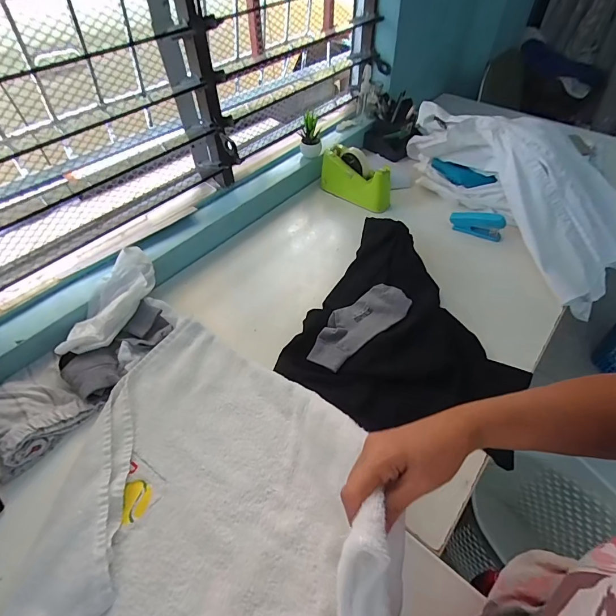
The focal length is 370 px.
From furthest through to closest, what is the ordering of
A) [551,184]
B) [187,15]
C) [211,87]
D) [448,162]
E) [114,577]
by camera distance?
[448,162] → [551,184] → [211,87] → [187,15] → [114,577]

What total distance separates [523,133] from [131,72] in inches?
32.58

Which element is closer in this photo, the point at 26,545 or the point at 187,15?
the point at 26,545

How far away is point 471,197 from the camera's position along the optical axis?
3.064ft

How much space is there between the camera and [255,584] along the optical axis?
45.0cm

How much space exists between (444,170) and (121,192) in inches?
30.30

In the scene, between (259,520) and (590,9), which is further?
(590,9)

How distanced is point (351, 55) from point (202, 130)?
0.549 meters

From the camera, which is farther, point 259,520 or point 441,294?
point 441,294

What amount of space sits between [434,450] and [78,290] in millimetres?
685

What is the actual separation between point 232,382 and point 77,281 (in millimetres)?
369

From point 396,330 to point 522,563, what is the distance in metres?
0.363

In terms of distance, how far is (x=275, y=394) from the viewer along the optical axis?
60.3 cm

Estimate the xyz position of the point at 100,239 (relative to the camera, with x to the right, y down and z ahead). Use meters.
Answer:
(-0.445, -0.146, 0.785)

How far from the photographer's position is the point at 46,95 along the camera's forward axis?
603 millimetres

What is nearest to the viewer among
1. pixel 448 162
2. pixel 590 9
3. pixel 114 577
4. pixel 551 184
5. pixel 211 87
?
pixel 114 577

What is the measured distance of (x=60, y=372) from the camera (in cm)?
62.9

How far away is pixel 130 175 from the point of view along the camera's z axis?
780 millimetres

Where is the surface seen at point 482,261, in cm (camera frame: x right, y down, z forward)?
(39.5, -10.6, 83.1)

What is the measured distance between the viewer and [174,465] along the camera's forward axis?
54.1 cm

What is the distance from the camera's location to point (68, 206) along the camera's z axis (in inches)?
27.82

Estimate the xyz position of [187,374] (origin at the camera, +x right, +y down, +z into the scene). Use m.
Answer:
(-0.208, 0.115, 0.635)

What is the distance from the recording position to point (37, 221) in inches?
26.69
